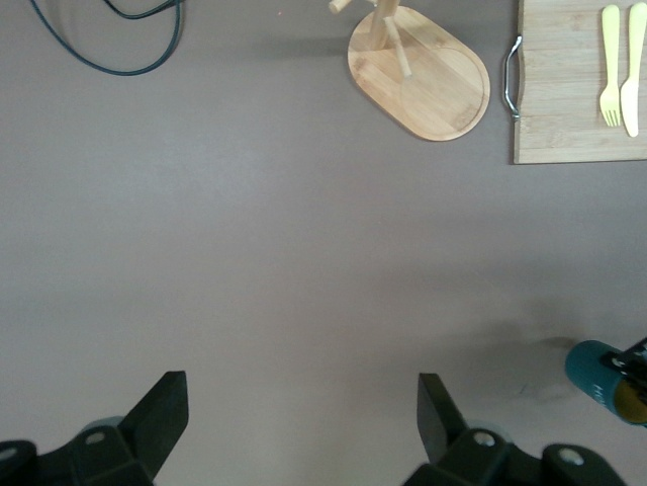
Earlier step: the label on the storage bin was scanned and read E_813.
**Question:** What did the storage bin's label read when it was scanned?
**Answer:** E_813

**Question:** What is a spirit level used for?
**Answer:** A spirit level is used to check whether a surface is perfectly horizontal or vertical.

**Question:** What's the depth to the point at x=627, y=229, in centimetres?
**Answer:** Around 59.1 cm.

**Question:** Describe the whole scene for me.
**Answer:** A mostly bare grey surface has a peg stand near the top, a dark cable at the upper left and a board with pale yellow-green cutlery at the upper right. A teal round-sided object is at the right edge. Black gripper parts show along the bottom.

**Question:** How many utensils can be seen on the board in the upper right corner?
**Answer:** There are two utensils on the board.

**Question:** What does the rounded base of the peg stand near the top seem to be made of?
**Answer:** Light-coloured wood

